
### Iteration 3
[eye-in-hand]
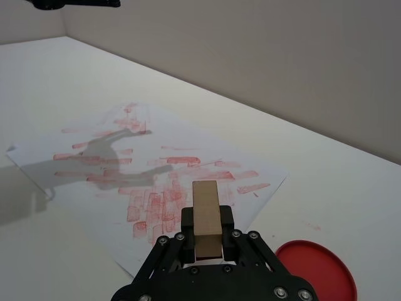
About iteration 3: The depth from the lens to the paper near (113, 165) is 29.8 centimetres.

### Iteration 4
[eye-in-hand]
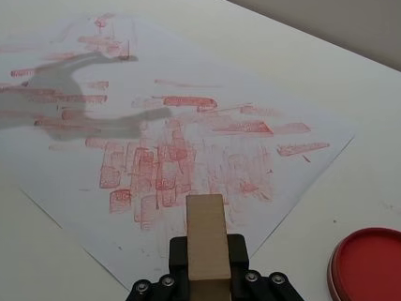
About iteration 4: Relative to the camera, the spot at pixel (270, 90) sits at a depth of 31.6 centimetres.
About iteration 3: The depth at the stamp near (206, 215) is 15.5 centimetres.

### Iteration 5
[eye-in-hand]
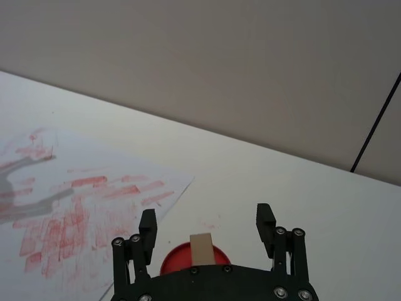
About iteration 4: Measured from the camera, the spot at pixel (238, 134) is 26.8 centimetres away.
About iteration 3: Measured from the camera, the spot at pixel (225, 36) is 44.1 centimetres away.
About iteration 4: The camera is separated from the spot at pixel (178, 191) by 22.4 centimetres.
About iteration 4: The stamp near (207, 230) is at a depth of 16.0 centimetres.
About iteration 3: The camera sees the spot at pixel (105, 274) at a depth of 19.4 centimetres.
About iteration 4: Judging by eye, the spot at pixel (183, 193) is 22.3 centimetres from the camera.
